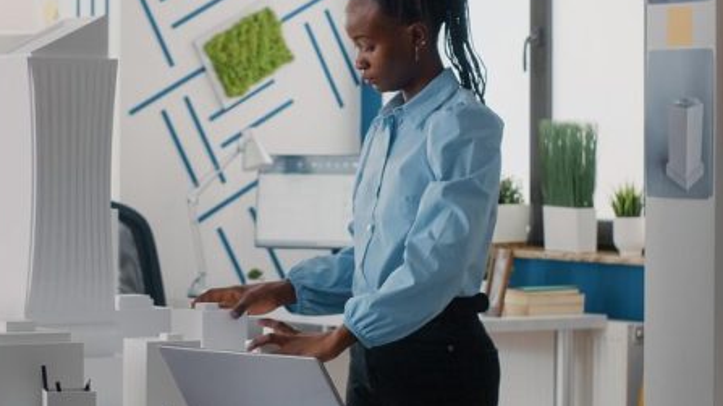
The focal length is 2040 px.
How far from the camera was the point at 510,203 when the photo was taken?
259 inches

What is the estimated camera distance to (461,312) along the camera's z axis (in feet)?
10.3

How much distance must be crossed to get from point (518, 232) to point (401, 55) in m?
3.44

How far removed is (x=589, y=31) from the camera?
21.5 feet

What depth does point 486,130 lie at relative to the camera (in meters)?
3.08

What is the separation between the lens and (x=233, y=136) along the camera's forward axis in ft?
22.6

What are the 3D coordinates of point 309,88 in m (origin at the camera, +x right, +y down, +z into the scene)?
(-0.18, -0.40, 7.05)

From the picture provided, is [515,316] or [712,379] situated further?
[515,316]

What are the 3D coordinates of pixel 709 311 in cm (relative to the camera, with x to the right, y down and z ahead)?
(61, 19, 362)

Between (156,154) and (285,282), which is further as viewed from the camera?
(156,154)

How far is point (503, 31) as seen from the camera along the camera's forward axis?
687 cm

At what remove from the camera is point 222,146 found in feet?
22.5

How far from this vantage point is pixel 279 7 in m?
6.96

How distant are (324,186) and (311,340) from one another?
3466 millimetres

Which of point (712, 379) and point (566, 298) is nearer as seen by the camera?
point (712, 379)

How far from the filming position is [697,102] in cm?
363

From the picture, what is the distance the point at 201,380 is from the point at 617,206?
358cm

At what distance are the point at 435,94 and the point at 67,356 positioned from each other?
28.9 inches

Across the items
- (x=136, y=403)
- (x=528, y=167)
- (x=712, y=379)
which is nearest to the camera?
(x=136, y=403)

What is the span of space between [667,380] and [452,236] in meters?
0.89

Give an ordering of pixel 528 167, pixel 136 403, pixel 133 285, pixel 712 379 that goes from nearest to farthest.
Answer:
1. pixel 136 403
2. pixel 712 379
3. pixel 133 285
4. pixel 528 167

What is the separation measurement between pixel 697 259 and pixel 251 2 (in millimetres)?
3483

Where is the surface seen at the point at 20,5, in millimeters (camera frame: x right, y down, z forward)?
(-926, -536, 5489)
